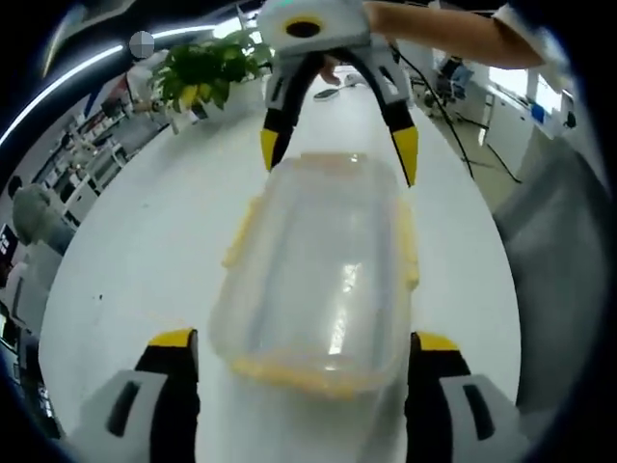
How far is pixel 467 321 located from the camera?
0.132 m

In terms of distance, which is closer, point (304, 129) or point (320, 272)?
point (320, 272)

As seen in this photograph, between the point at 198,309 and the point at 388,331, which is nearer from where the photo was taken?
the point at 388,331

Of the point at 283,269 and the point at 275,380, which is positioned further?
the point at 283,269

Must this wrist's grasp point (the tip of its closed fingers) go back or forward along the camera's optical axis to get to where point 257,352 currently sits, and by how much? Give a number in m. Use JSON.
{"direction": "forward", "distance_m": 0.027}

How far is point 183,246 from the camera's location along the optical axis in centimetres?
23.9

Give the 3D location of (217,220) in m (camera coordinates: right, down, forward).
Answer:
(-0.118, -0.025, 0.256)

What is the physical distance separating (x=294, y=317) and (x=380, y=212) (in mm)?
147

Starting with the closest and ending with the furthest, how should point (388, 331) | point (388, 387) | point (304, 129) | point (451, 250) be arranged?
point (388, 387) → point (388, 331) → point (451, 250) → point (304, 129)

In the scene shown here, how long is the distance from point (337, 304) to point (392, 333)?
0.055 m

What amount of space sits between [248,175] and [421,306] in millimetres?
299

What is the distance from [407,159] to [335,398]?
7.67 inches

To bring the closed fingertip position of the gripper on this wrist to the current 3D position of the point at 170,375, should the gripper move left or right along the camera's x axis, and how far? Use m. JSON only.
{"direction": "left", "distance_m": 0.052}

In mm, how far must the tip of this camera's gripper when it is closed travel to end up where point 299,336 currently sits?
45

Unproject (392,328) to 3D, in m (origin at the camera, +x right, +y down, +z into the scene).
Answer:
(0.073, 0.075, 0.147)

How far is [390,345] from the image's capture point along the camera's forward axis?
0.457 ft

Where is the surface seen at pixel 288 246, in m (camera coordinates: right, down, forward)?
(-0.017, 0.008, 0.213)

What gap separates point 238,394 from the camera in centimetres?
12.9

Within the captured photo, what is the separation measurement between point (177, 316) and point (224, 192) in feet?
0.638

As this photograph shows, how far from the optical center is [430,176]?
0.250 m

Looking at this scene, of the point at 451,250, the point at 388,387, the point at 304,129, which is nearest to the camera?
the point at 388,387

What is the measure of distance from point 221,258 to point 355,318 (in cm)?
15.7

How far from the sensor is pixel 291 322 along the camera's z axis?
0.542 feet

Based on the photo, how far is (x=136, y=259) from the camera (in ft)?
0.793

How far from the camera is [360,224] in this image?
0.216m

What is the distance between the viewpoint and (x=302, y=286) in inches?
7.23

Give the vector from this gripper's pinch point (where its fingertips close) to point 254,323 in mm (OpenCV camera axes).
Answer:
(-43, 26, 44)
